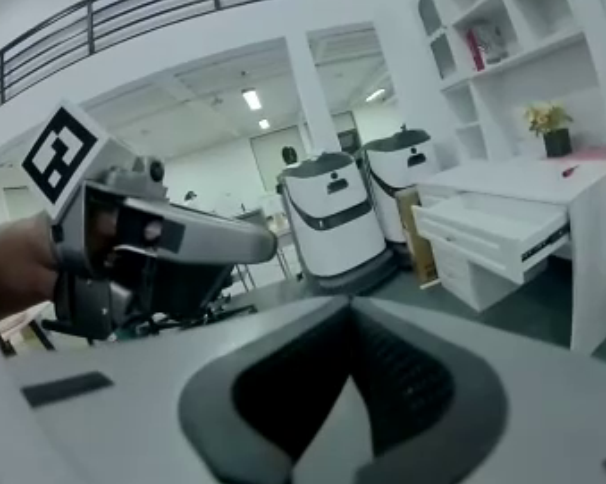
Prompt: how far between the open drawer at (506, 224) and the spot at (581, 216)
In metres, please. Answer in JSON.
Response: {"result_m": 0.31}

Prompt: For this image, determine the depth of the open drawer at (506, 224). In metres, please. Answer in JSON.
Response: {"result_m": 0.88}

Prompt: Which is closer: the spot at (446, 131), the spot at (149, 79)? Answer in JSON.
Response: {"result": "spot at (446, 131)"}

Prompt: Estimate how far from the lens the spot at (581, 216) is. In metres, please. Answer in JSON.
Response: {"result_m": 0.58}

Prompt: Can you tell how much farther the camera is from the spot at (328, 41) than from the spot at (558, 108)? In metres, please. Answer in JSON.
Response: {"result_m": 2.07}

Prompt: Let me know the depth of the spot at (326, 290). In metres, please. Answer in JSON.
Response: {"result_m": 2.08}

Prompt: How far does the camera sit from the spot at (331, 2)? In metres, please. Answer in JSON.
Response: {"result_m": 2.12}

